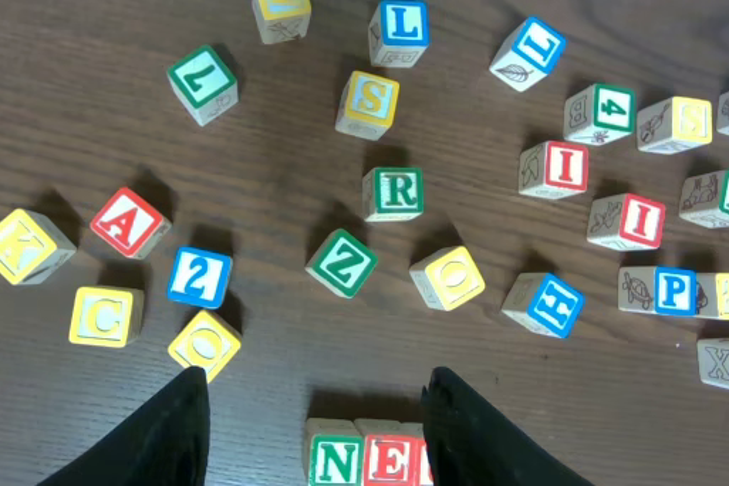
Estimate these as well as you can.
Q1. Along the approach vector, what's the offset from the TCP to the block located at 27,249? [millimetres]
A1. The block located at 27,249: 143 mm.

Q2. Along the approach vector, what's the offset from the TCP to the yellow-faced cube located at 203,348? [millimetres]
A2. The yellow-faced cube located at 203,348: 126 mm.

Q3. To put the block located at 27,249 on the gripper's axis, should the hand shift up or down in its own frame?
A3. It's down in the gripper's frame.

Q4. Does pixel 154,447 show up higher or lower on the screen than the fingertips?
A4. Pixel 154,447 is lower in the picture.

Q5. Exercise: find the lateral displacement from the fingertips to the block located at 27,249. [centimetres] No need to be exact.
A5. For the block located at 27,249: 15 cm left.

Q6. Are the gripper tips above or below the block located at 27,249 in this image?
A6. In the image, the gripper tips are below the block located at 27,249.

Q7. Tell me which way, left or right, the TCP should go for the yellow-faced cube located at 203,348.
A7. Left, no doubt.

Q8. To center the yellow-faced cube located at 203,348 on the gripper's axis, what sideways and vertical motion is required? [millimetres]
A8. Shift 59 mm left and 96 mm down.

